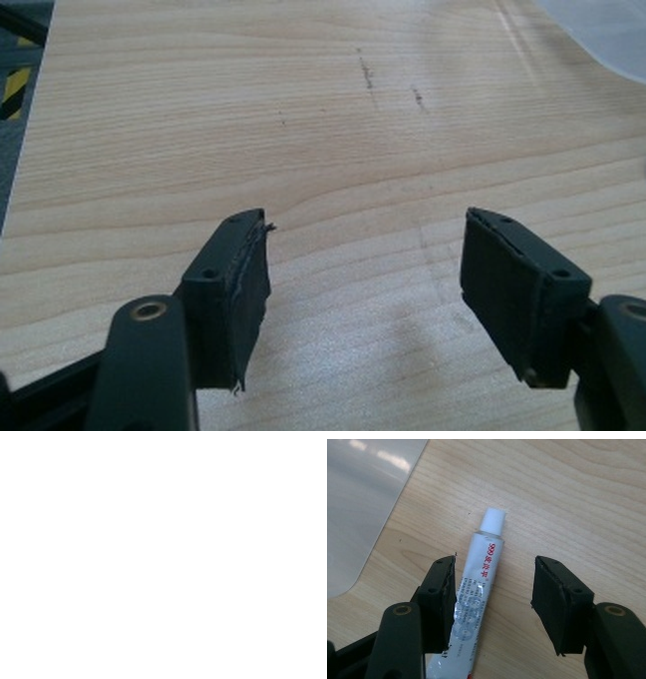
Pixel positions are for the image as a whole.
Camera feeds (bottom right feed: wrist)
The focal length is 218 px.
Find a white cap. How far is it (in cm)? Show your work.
Location: (494, 520)
Edge pixels: (490, 532), (495, 509)
Apparent size = √((495 - 490)² + (532 - 509)²) = 24 px
Physical size ≈ 1.6 cm
Depth = focal length · physical size / apparent size = 218 · 1.6 / 24 = 14.5 cm
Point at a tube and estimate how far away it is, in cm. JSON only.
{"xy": [473, 604], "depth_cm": 14.3}
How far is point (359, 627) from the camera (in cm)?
16.3
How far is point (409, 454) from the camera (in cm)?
15.6
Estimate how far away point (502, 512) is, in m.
0.145
